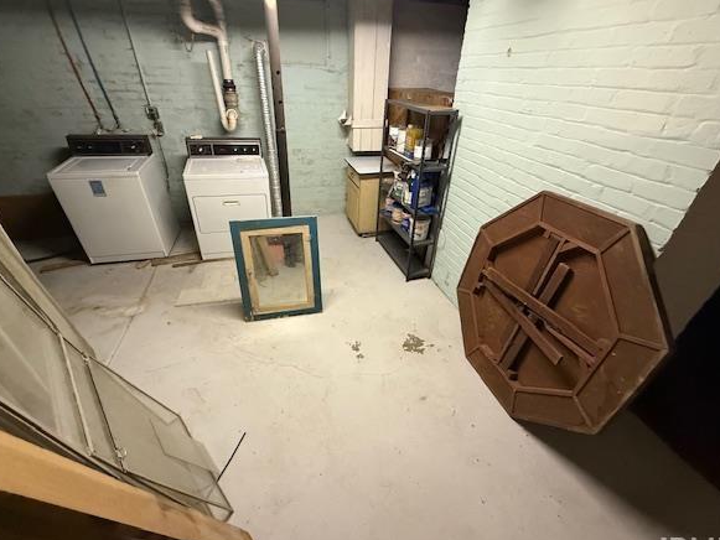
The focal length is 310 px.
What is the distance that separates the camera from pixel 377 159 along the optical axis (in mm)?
3593

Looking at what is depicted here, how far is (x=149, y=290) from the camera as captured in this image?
2604 mm

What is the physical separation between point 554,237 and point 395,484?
1.42 meters

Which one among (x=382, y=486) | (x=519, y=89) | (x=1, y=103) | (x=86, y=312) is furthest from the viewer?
(x=1, y=103)

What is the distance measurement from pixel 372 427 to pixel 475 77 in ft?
7.53

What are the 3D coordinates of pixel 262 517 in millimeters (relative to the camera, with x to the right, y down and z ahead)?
(-426, 1078, 1315)

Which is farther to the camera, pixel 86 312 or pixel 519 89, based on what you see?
pixel 86 312

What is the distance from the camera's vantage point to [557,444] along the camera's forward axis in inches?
64.0

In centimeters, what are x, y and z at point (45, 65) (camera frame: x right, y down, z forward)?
(-274, -178, 273)

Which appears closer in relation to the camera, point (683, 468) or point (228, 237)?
point (683, 468)

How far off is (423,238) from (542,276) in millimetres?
1322

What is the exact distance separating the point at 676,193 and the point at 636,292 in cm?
38

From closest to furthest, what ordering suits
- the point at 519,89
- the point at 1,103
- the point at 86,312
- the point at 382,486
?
the point at 382,486, the point at 519,89, the point at 86,312, the point at 1,103

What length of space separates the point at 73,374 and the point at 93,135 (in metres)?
2.85

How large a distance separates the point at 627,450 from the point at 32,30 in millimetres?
5161

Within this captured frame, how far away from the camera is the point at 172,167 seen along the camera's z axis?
3298 millimetres

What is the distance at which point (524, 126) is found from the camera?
1.74m

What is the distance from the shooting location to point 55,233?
10.6ft

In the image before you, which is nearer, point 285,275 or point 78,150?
point 285,275

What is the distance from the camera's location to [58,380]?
923mm

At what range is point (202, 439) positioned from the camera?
1.57 metres

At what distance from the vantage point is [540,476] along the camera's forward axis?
149 centimetres

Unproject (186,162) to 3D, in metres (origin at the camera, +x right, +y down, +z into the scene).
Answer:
(-1.78, -1.09, 3.20)
